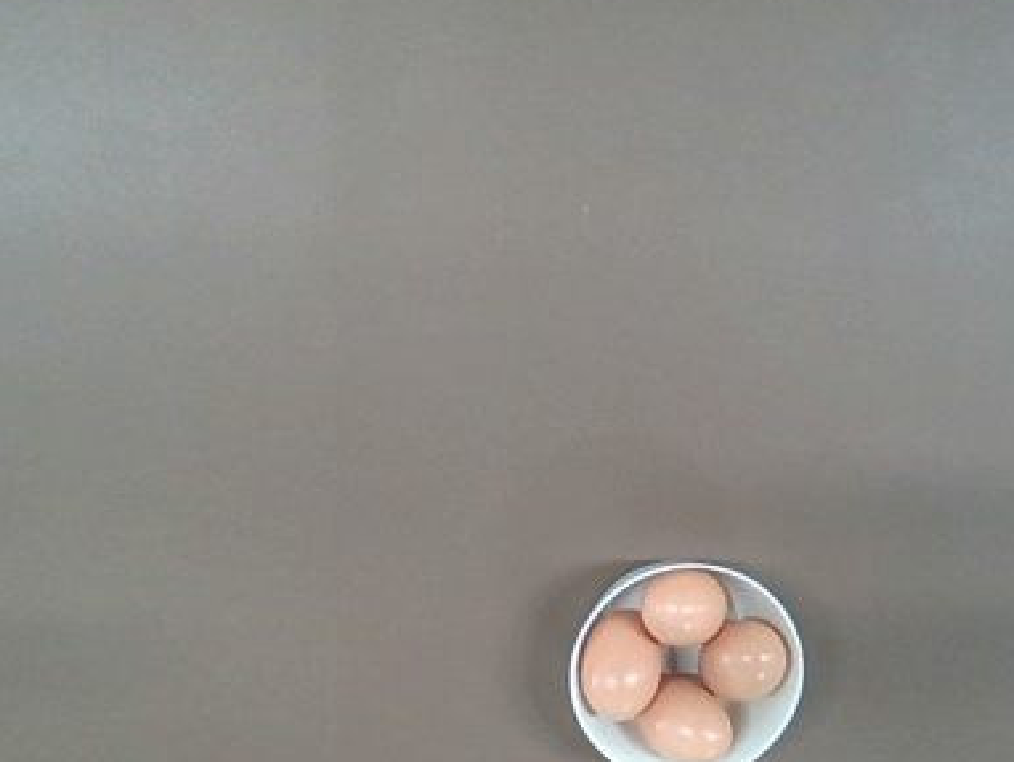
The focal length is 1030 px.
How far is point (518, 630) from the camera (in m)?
0.560
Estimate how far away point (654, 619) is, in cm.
50.8
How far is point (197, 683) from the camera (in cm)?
56.3
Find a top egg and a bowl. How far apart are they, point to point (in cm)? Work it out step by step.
Top egg: pixel (686, 604), depth ≈ 50.3 cm
Bowl: pixel (757, 720), depth ≈ 54.0 cm
Offset across the image ≈ 8.0 cm
Depth offset = 54.0 − 50.3 = 3.7 cm
Straight-line distance = √(offset across the image² + depth offset²) = √(8.0² + 3.7²) = 8.8 cm
